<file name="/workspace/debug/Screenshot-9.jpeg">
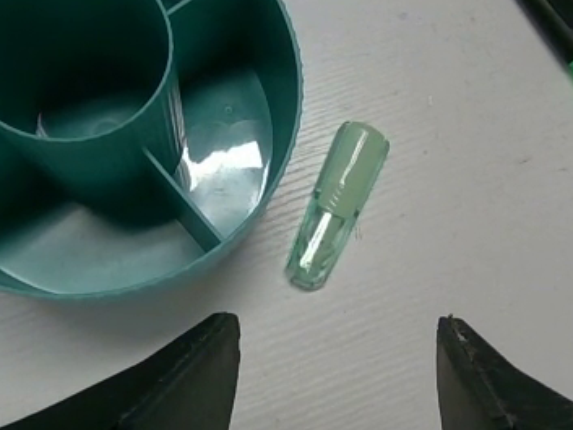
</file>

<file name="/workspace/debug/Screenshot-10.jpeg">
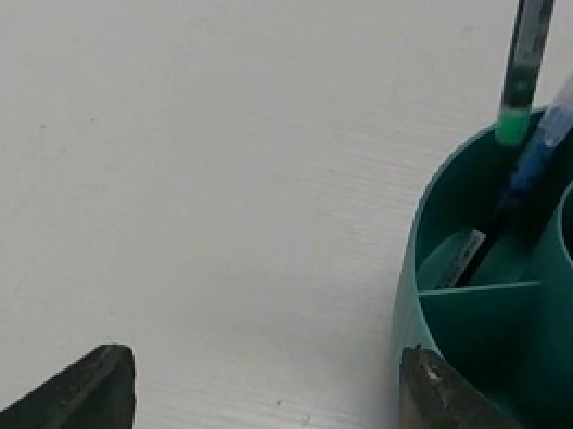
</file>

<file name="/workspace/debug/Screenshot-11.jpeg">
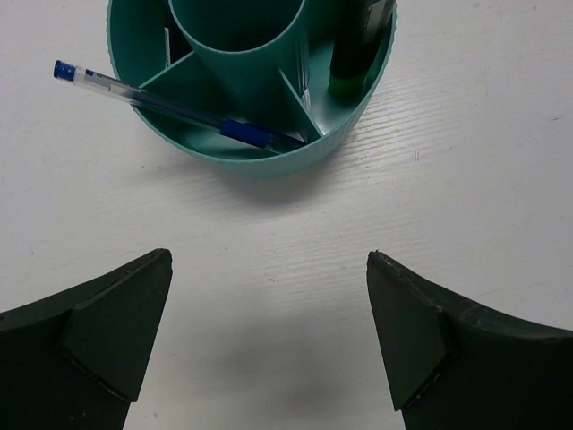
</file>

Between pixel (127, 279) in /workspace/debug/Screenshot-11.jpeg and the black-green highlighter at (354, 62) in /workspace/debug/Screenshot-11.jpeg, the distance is 157 millimetres.
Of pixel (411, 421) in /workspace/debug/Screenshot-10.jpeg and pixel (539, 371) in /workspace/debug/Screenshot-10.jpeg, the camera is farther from pixel (539, 371) in /workspace/debug/Screenshot-10.jpeg.
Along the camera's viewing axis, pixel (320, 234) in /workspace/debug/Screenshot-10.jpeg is 403 millimetres out.
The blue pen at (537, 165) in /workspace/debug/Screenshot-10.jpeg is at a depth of 315 millimetres.
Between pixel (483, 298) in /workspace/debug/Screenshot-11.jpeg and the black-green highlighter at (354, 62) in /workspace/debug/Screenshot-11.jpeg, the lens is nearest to the black-green highlighter at (354, 62) in /workspace/debug/Screenshot-11.jpeg.
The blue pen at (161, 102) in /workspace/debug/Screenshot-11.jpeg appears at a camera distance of 180 millimetres.
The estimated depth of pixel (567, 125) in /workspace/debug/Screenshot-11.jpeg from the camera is 251 millimetres.
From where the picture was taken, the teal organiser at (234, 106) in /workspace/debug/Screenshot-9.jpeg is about 306 millimetres away.
